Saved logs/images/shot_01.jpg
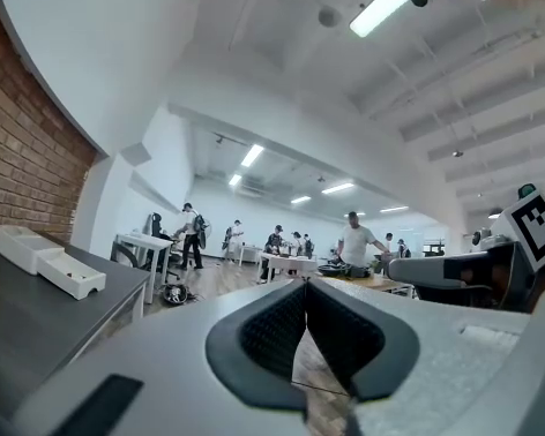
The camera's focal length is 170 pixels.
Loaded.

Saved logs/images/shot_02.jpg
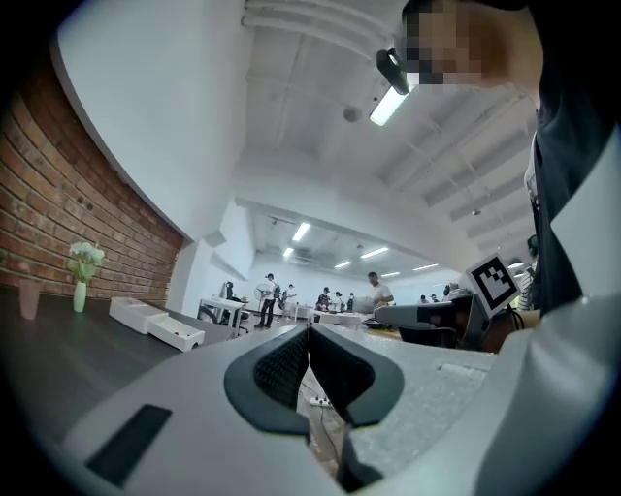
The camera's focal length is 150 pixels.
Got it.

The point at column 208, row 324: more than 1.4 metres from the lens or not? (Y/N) N.
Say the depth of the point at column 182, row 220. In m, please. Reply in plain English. Roughly 1.01 metres.
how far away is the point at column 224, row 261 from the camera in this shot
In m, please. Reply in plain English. 2.50 metres, roughly.
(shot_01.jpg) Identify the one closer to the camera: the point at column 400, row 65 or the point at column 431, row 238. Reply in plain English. It looks like the point at column 400, row 65 is nearer.
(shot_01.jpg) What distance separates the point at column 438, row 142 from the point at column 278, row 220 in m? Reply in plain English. Looks like 5.09 metres.
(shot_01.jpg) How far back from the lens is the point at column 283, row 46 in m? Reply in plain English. The camera is 1.59 metres from the point at column 283, row 46.
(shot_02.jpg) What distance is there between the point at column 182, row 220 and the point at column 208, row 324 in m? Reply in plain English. Around 0.89 metres.
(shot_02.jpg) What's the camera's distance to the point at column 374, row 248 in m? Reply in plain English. Somewhere near 4.71 metres.
